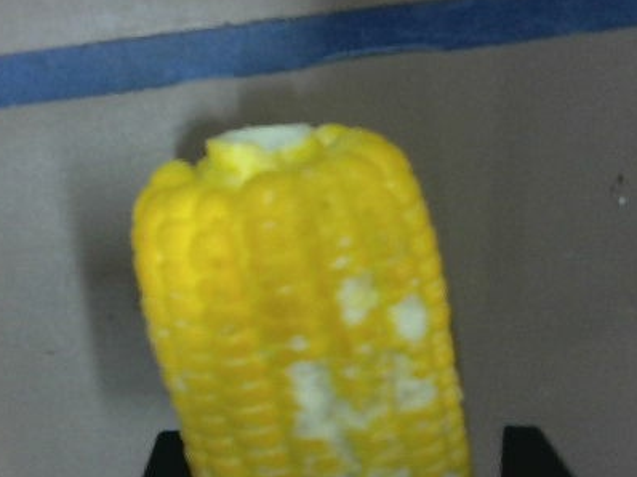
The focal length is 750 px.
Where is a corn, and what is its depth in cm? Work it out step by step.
Location: (290, 268)
Edge pixels: (166, 381), (449, 342)
Size in pixels = √((449 − 166)² + (381 − 342)²) = 286 px
Real size ≈ 4.7 cm
Distance from the camera = focal length × real size ÷ size in pixels = 750 × 4.7 ÷ 286 = 12.3 cm
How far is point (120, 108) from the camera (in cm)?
14.8
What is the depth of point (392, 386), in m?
0.118
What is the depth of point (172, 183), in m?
0.123
